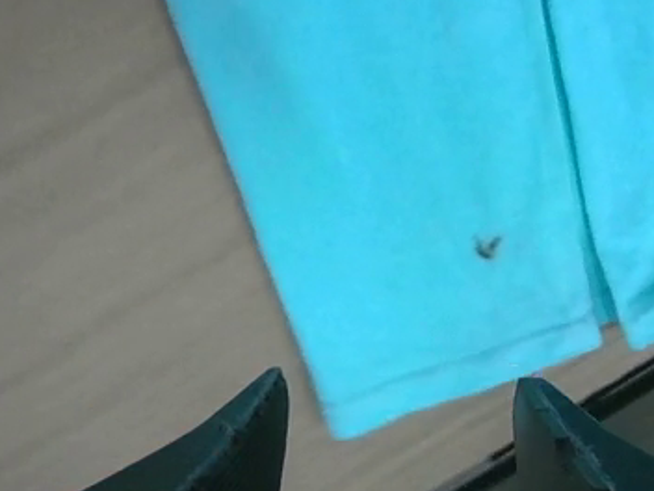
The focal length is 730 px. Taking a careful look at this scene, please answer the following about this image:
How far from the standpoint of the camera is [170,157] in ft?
0.849

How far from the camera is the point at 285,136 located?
263 millimetres

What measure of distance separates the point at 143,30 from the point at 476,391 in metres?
0.198

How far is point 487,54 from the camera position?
10.38 inches

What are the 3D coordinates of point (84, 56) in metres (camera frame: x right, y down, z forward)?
(-0.074, -0.058, 0.242)

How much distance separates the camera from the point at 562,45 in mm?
267

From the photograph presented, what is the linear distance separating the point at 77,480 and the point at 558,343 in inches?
8.36

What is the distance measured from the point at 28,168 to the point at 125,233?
36 millimetres

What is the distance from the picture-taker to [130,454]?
304mm

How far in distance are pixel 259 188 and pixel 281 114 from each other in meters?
0.028

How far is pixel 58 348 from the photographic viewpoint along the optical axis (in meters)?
0.279

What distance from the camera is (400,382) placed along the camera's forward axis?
0.312 metres

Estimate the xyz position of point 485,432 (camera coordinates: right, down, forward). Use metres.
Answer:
(0.076, 0.090, 0.339)

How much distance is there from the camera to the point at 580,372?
336 millimetres

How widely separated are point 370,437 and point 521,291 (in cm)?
9.5

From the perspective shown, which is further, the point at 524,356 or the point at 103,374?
the point at 524,356

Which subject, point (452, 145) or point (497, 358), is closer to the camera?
point (452, 145)

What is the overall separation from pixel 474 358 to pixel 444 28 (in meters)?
0.140

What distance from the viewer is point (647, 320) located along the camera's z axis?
30.8cm

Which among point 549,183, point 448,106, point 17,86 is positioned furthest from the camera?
point 549,183

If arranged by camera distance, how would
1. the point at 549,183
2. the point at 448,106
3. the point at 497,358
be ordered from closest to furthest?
the point at 448,106, the point at 549,183, the point at 497,358

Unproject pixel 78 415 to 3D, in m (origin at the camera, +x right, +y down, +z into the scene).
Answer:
(-0.095, 0.066, 0.292)

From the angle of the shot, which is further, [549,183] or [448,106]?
[549,183]
